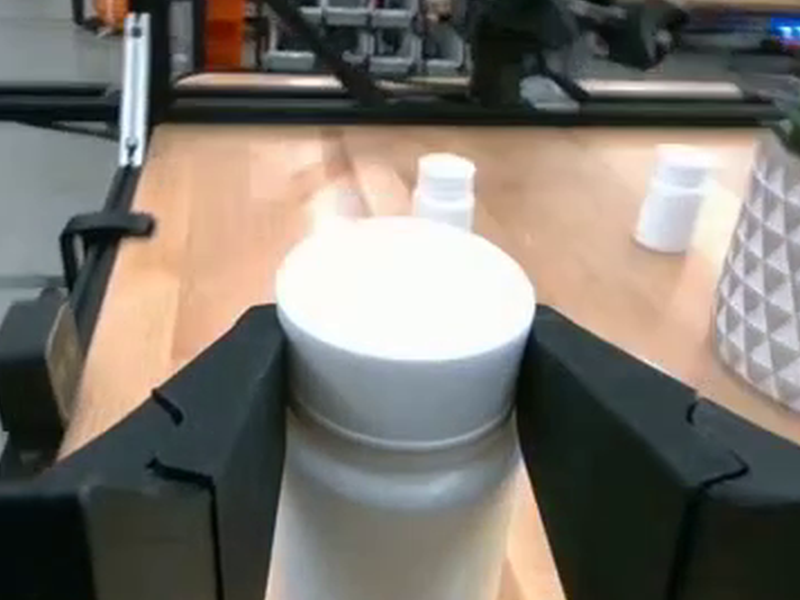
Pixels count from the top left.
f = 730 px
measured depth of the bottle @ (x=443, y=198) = 46.5 cm.
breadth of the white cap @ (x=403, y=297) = 3.0 cm.
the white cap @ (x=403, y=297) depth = 9.9 cm.
